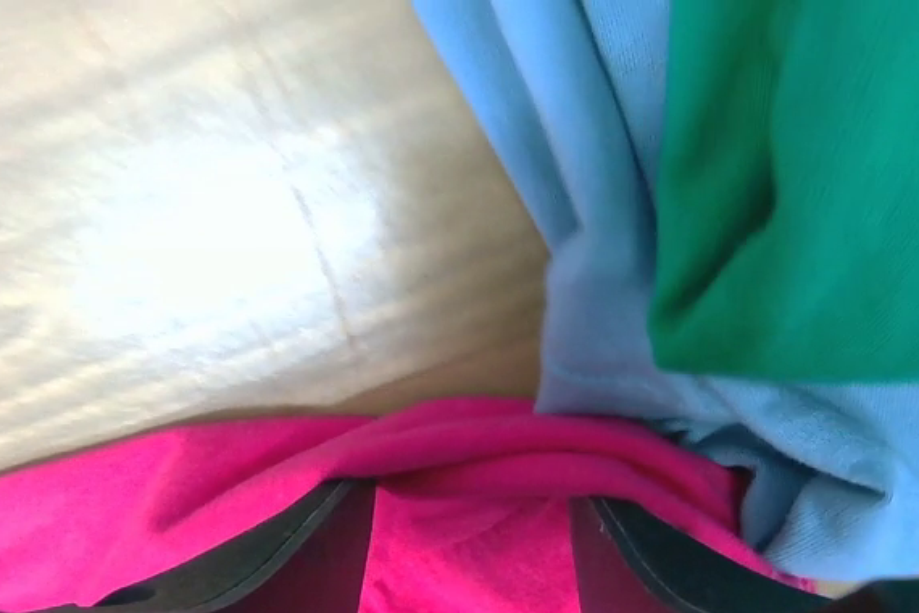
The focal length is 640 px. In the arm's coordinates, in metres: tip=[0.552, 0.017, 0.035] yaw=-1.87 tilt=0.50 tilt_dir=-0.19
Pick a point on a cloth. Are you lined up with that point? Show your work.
Cloth: pixel (881, 476)
Going straight down, the gripper lands at: (467, 474)
Gap right in the picture ≈ 0.080 m
Gap up in the picture ≈ 0.014 m
Picture right, in the arm's axes = (cos(yaw), sin(yaw)) = (cos(-1.87), sin(-1.87)) = (-0.295, -0.956)
Picture up, in the arm's axes = (-sin(yaw), cos(yaw)) = (0.956, -0.295)
Move = gap right × picture right + gap up × picture up = 0.080 × (-0.295, -0.956) + 0.014 × (0.956, -0.295) = (-0.010, -0.081) m
New position = tip + move = (0.552, 0.017) + (-0.010, -0.081) = (0.542, -0.064) m
Distance to move = √((-0.010)² + (-0.081)²) = 0.082 m
Lined up (within 0.02 m)? 0.082 ≥ 0.02, so no
